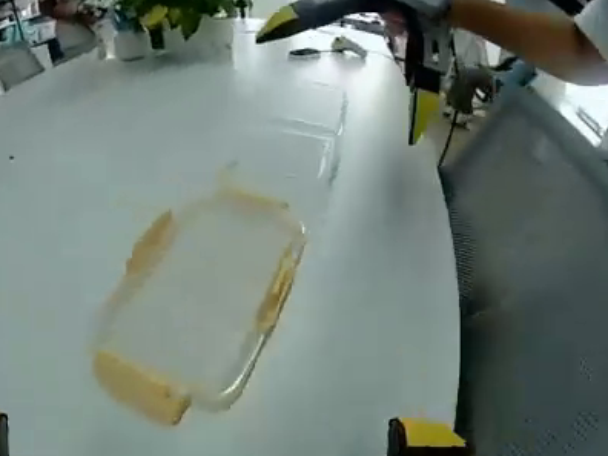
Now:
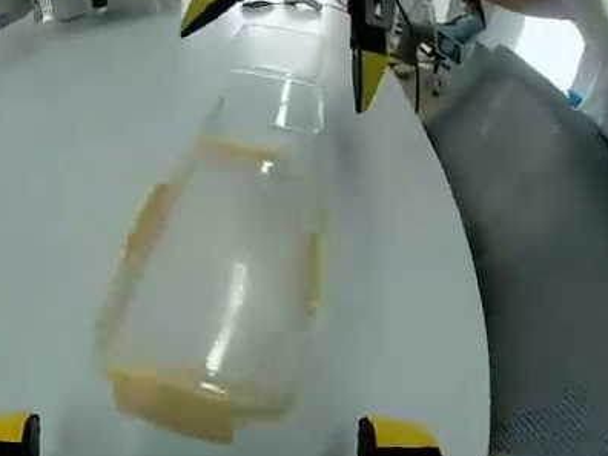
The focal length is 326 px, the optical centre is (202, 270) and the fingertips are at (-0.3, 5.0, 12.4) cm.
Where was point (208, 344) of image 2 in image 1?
[179, 348]
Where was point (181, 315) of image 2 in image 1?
[164, 324]
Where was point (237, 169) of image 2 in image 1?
[237, 211]
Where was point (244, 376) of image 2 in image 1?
[202, 376]
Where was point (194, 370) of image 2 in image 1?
[163, 366]
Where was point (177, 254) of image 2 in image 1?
[172, 276]
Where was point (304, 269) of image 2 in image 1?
[275, 297]
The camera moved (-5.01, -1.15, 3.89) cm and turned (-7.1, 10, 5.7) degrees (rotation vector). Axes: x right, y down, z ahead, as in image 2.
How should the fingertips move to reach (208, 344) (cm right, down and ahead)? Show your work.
Same point in image 1: (179, 348)
Lens distortion: small
With the camera's turn undone = (179, 348) rotated by (7.1, -10, -5.7) degrees = (128, 312)
Parallax in x = 128 - 208 = -80 px
Pixels from centre = 128 - 202 = -74 px
Depth = (focal length * move right - pixels from centre * move ahead) / parallax = (326 * (-5.01) - (-74) * 3.89) / (-80) = (-1633.26 - (-287.86)) / (-80) = -1345.4 / (-80) = 16.8 cm
Right of the camera = (x - centre x) * depth / focal length = (208 - 202) * 16.8 / 326 = 0.3 cm
Down from the camera = (y - centre y) * depth / focal length = (344 - 270) * 16.8 / 326 = 3.8 cm
Offset = (right, down, depth) - fingertips = (0.3, 3.8, 16.8) - (-0.3, 5.0, 12.4) = (0.6, -1.2, 4.4) cm
Between the fingers? no
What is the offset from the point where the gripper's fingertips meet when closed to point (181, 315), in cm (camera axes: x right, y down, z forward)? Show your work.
Same point in image 1: (164, 324)
Lens distortion: small
With the camera's turn undone = (164, 324) rotated by (7.1, -10, -5.7) degrees = (109, 291)
Parallax in x = 109 - 181 = -72 px
Pixels from centre = 109 - 202 = -93 px
Depth = (focal length * move right - pixels from centre * move ahead) / parallax = (326 * (-5.01) - (-93) * 3.89) / (-72) = (-1633.26 - (-361.77)) / (-72) = -1271.49 / (-72) = 17.7 cm
Right of the camera = (x - centre x) * depth / focal length = (181 - 202) * 17.7 / 326 = -1.1 cm
Down from the camera = (y - centre y) * depth / focal length = (315 - 270) * 17.7 / 326 = 2.4 cm
Offset = (right, down, depth) - fingertips = (-1.1, 2.4, 17.7) - (-0.3, 5.0, 12.4) = (-0.8, -2.6, 5.3) cm
Between the fingers? no
